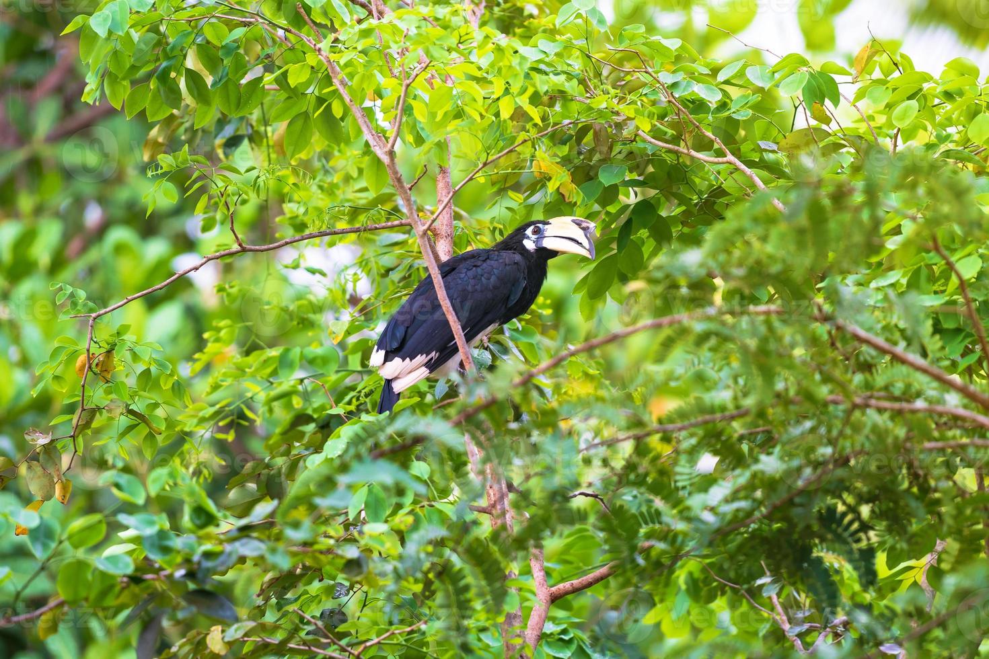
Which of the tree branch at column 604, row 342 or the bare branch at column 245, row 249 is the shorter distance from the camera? the tree branch
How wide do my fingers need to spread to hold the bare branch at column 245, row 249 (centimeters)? 2 cm
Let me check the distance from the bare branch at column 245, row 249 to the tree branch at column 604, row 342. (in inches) 63 in
